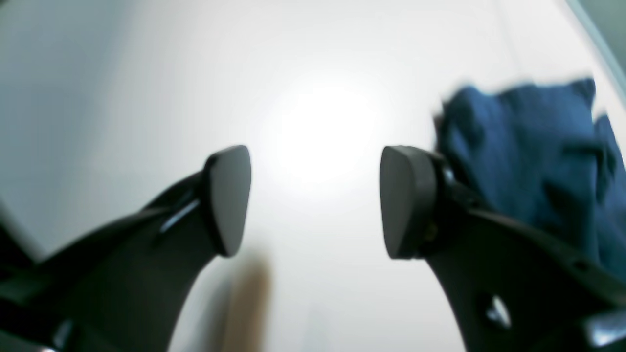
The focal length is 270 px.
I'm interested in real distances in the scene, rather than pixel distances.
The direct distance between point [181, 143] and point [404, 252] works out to 16.4 cm.
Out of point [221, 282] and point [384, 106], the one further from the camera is point [384, 106].
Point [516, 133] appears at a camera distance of 28.4 cm.
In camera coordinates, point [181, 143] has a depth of 18.4 cm.
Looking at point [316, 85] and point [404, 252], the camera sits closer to point [404, 252].
